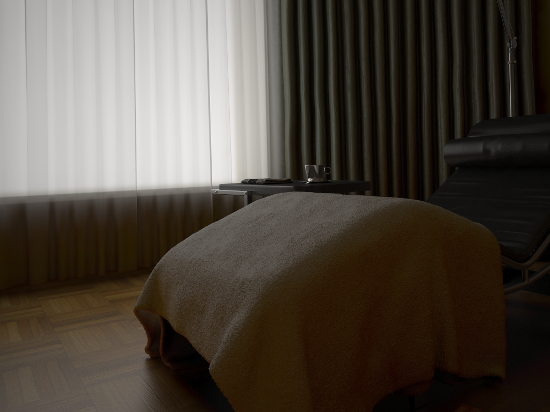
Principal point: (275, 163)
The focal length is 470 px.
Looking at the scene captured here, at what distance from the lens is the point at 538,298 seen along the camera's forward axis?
205cm

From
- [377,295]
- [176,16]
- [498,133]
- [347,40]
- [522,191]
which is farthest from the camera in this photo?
[347,40]

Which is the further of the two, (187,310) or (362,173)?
(362,173)

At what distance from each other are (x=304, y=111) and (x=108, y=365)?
2.00 meters

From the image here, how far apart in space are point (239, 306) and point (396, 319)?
39 cm

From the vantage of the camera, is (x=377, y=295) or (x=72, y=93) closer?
(x=377, y=295)

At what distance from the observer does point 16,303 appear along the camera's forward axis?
2.17 m

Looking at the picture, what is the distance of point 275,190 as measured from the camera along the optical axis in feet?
6.44

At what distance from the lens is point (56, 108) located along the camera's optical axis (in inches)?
96.1

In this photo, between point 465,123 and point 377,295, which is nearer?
point 377,295

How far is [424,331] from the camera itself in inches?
44.7

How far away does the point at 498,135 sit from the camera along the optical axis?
1.96 meters

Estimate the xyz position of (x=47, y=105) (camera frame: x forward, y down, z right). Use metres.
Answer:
(2.42, -0.30, -1.16)

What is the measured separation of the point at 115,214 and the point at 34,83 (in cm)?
79

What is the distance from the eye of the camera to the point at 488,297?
1301mm

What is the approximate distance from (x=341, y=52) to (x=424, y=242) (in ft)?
6.91

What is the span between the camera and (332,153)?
302 cm

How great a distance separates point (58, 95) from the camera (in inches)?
96.0

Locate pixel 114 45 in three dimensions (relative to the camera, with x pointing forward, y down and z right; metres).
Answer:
(2.60, -0.65, -0.88)

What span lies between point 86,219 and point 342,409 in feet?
6.18

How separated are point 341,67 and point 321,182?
1223 millimetres

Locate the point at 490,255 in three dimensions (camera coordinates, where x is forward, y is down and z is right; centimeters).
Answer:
(133, 26, 60)

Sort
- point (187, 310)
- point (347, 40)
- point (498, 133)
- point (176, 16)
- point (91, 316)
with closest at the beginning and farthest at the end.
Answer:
point (187, 310)
point (91, 316)
point (498, 133)
point (176, 16)
point (347, 40)
